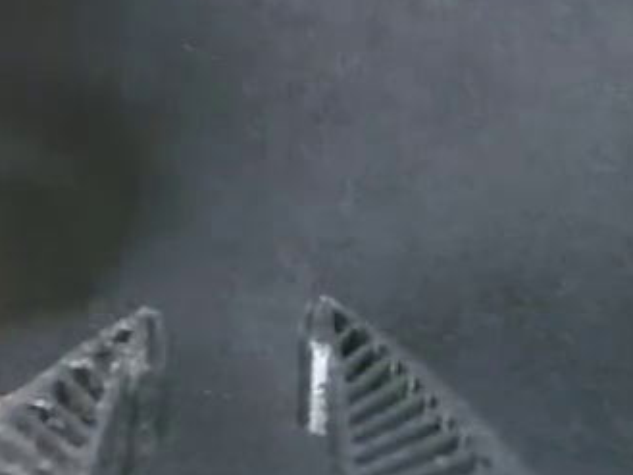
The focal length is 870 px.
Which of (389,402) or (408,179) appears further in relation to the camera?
(408,179)

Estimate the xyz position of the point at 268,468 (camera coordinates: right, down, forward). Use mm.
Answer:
(-11, 51, 192)

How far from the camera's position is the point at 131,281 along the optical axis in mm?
193

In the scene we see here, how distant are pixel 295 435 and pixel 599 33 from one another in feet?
0.392

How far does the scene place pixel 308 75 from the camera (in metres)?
0.206

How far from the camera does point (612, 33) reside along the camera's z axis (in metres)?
0.217

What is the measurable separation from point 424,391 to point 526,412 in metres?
0.097

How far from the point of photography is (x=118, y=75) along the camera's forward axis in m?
0.200

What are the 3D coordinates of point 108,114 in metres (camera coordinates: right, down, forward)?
(-0.048, -0.028, 0.198)

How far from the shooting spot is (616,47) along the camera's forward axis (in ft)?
0.711

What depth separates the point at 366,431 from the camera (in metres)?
0.108

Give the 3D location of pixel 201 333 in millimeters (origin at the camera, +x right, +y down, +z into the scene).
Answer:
(-26, 22, 194)

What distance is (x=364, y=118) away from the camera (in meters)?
0.206

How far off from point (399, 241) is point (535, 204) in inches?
1.31

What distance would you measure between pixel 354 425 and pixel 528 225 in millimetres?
111

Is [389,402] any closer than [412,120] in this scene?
Yes

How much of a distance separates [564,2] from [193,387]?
12.7 cm

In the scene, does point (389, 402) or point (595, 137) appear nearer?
point (389, 402)

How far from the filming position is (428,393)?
0.112m

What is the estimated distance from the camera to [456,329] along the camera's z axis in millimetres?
202

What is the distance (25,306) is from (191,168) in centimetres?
4.9
